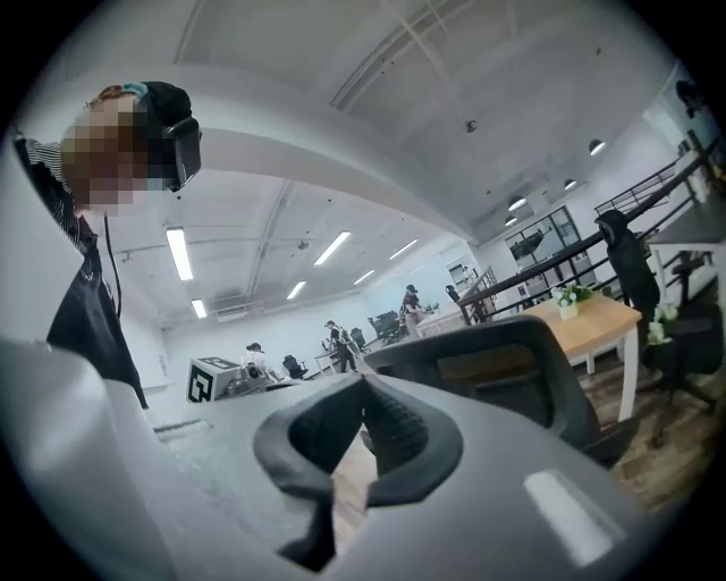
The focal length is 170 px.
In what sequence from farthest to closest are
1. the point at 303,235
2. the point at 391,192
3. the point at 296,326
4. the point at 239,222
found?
1. the point at 296,326
2. the point at 303,235
3. the point at 239,222
4. the point at 391,192

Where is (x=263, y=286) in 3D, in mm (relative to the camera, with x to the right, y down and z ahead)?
(-3402, -136, 5404)

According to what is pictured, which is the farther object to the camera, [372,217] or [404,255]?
[404,255]

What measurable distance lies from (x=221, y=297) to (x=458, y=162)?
7275 millimetres

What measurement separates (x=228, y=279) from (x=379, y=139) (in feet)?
14.857

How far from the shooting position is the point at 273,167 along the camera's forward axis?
2.512 feet

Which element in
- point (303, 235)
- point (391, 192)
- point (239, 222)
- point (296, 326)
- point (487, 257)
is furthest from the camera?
point (487, 257)

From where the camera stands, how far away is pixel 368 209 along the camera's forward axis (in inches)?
156.54

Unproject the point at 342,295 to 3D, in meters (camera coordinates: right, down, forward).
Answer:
(-0.874, 0.214, 7.082)

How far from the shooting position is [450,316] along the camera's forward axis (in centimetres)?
264.7

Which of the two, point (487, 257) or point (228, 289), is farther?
point (487, 257)

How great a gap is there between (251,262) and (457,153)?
5209 mm

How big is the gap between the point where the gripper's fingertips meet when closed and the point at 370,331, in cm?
707.6

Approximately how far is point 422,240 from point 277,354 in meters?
6.555

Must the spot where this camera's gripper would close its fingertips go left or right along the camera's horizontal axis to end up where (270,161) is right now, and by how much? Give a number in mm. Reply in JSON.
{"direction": "left", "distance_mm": 488}

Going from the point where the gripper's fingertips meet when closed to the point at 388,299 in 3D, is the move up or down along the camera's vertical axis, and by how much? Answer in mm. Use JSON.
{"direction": "down", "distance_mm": 275}

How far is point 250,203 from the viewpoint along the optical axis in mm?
2187

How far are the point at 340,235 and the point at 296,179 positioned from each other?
2.218 m

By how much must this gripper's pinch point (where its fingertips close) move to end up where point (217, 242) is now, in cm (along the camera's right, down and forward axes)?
(-268.3, -94.4, 243.8)

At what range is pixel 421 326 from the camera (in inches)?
112.60

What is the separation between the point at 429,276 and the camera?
19.645 feet

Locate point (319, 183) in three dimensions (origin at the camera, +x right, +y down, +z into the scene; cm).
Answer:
(-29.3, -72.1, 102.5)

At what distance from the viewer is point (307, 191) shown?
270.6cm

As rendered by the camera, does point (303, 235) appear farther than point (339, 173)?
Yes

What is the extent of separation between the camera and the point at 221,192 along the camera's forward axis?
1761 mm

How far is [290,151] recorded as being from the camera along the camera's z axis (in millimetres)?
727

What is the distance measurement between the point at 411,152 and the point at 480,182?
2.973 m
